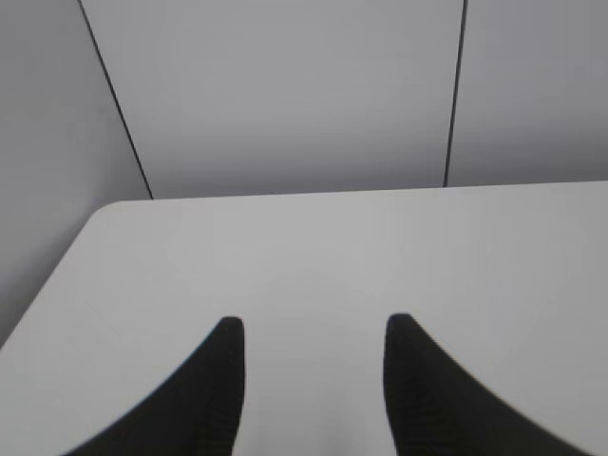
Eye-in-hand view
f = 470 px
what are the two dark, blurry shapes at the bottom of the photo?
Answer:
they're the gripper's fingers.
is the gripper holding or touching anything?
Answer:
nothing that i can see
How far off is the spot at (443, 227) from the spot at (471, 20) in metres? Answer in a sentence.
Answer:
The real-world distance between the spot at (471, 20) and the spot at (443, 227) is approximately 0.209 metres.
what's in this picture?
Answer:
two dark gripper fingers over a plain, pale flat surface, with smooth grey panels behind it and along the left side.
